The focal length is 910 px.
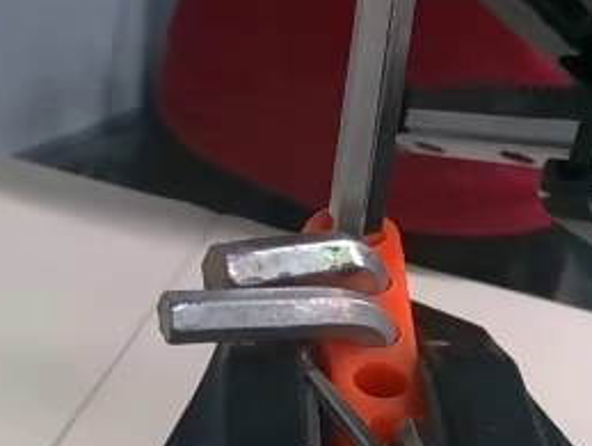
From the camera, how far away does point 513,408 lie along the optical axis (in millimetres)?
75

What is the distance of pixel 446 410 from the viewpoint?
7.4 cm

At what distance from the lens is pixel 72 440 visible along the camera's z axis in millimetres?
398

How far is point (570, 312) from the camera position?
2.360 feet

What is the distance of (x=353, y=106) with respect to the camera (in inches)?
3.53

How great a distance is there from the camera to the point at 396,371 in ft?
0.266

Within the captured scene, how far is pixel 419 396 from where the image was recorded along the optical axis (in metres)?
0.079
